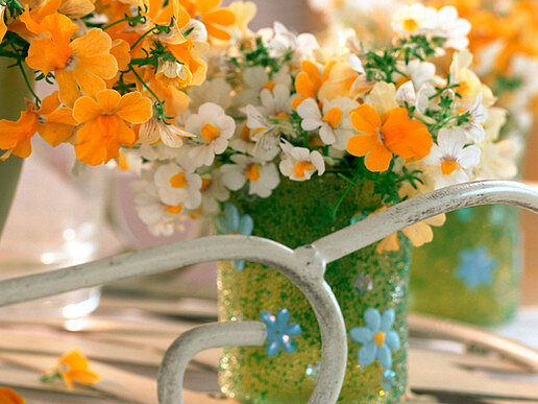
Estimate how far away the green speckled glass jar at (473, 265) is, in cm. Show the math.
Edges: (478, 205), (478, 325)
Actual size ≈ 4.3 cm
Size in the image = 325 − 205 = 120 px
Focal length ≈ 3490 px
Depth = focal length × actual size ÷ size in the image = 3490 × 4.3 ÷ 120 = 125.1 cm
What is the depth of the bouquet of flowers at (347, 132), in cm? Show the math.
Edges: (137, 155), (492, 94)
Actual size ≈ 11.2 cm
Size in the image = √((492 − 137)² + (155 − 94)²) = 360 px
Depth = focal length × actual size ÷ size in the image = 3490 × 11.2 ÷ 360 = 108.6 cm
